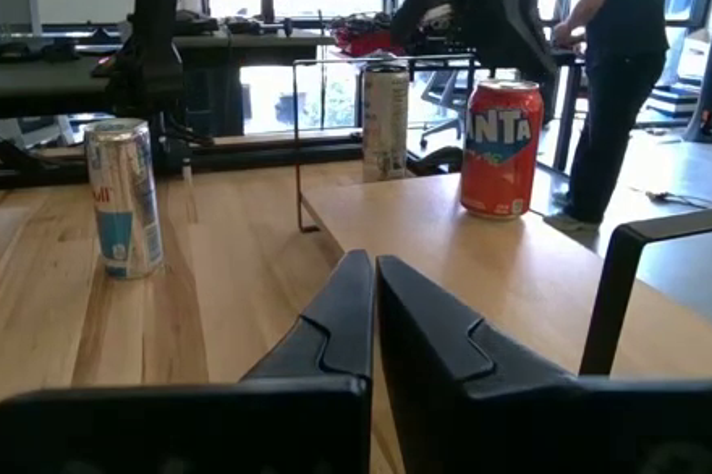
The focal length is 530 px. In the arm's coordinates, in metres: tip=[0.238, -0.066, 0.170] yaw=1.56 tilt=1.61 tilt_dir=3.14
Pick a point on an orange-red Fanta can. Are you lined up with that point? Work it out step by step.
Orange-red Fanta can: pixel (500, 148)
Going straight down, the gripper lands: below the picture
Gap right in the picture ≈ 0.134 m
Gap up in the picture ≈ 0.357 m
Picture right, in the arm's axes = (cos(yaw), sin(yaw)) = (cos(1.56), sin(1.56)) = (0.011, 1.000)
Picture up, in the arm's axes = (-sin(yaw), cos(yaw)) = (-1.000, 0.011)
Move = gap right * picture right + gap up * picture up = 0.134 * (0.011, 1.000) + 0.357 * (-1.000, 0.011) = (-0.356, 0.138) m
New position = tip + move = (0.238, -0.066) + (-0.356, 0.138) = (-0.118, 0.072) m
Length of the move = sqrt((-0.356)^2 + 0.138^2) = 0.382 m
Lined up (within 0.02 m)? 0.382 >= 0.02, so no
